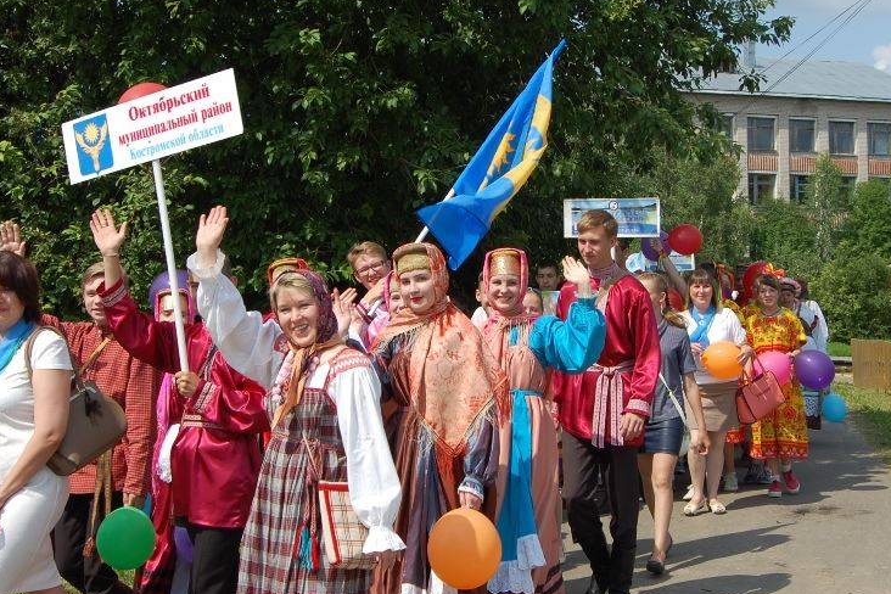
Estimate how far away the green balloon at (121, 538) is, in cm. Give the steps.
Edge pixels: (125, 505), (125, 571)
Real span ~ 25.7 cm
Apparent span = 571 - 505 = 66 px
Focal length ~ 1180 px
Distance from the camera = focal length * real span / apparent span = 1180 * 25.7 / 66 = 459.5 cm
